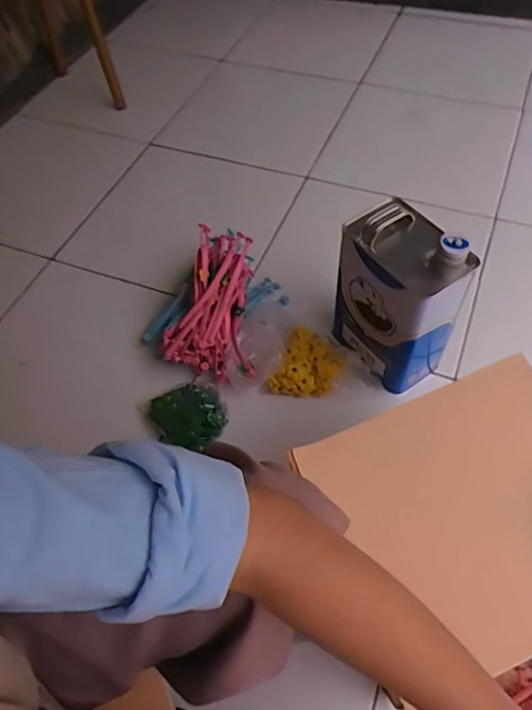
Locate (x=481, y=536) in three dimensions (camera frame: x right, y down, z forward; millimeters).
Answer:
(195, 164, 472)

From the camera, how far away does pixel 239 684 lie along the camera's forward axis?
13.37 inches

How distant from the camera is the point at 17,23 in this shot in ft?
3.812

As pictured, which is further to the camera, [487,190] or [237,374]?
[487,190]

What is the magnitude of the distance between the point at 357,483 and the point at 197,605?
289 mm

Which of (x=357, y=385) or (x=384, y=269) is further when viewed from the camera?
(x=357, y=385)

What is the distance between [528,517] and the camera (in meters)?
0.473

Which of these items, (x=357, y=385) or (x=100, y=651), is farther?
(x=357, y=385)

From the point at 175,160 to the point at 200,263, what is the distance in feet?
1.419

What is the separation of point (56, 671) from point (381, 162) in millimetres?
1402

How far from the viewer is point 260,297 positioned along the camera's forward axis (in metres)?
0.904

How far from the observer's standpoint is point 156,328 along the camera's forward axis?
83.6 centimetres

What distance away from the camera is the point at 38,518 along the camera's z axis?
20.3cm

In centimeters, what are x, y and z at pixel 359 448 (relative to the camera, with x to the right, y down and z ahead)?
(9.3, 9.3, 51.8)

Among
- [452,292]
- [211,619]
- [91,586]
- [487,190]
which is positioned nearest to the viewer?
[91,586]

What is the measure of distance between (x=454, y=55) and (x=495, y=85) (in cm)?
12.9

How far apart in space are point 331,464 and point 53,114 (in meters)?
1.067

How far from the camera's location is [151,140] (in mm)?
1161

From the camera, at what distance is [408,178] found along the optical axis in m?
1.526

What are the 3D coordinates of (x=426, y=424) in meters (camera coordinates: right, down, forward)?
(0.160, 0.069, 0.519)

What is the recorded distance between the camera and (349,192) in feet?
3.399

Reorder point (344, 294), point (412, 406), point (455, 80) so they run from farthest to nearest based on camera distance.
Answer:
point (455, 80)
point (344, 294)
point (412, 406)

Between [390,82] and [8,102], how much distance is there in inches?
34.87
